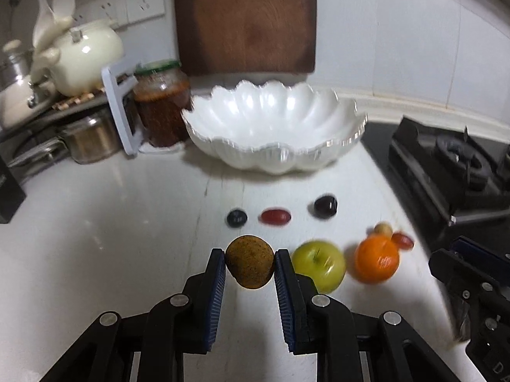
Operator: How far into the scene is the brown fruit @ (249, 261), counting from the camera?
Robot: 11.2cm
Operator: How broad is the brown fruit @ (249, 261)?
Robot: 2.4cm
